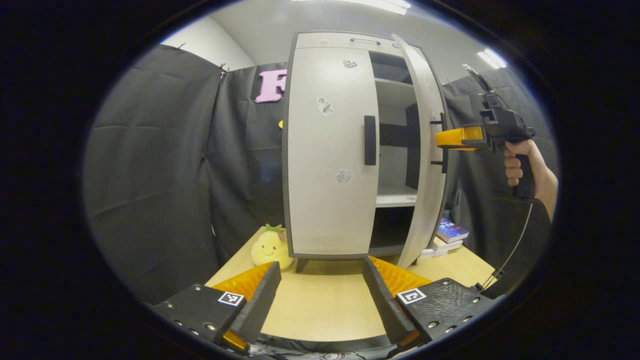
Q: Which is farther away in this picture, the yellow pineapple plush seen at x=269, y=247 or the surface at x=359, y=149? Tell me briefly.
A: The yellow pineapple plush seen at x=269, y=247 is further away.
